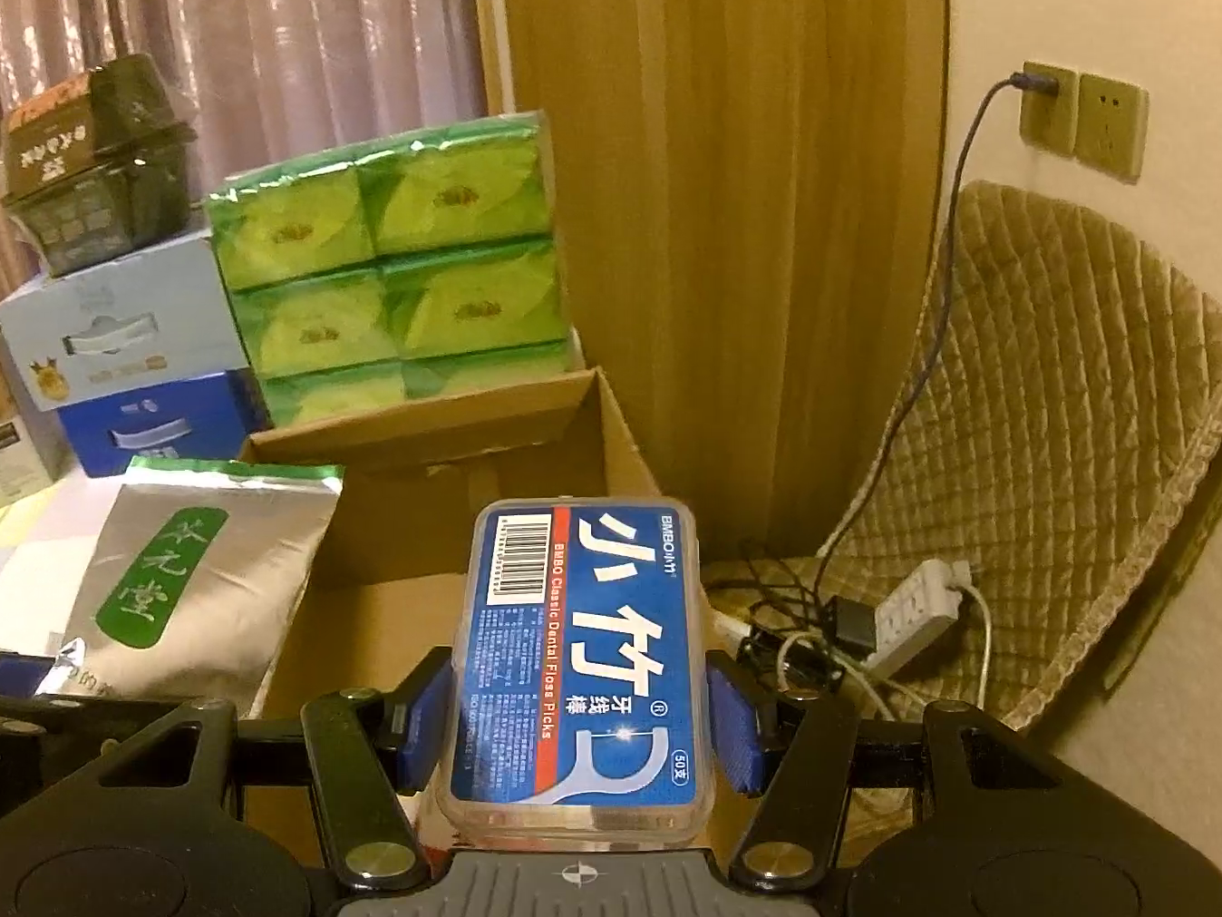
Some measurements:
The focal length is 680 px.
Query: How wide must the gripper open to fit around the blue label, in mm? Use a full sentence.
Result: The span of the blue label from edge to edge is 43 mm.
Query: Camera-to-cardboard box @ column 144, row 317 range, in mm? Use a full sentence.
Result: The cardboard box @ column 144, row 317 sits 488 mm from the camera.
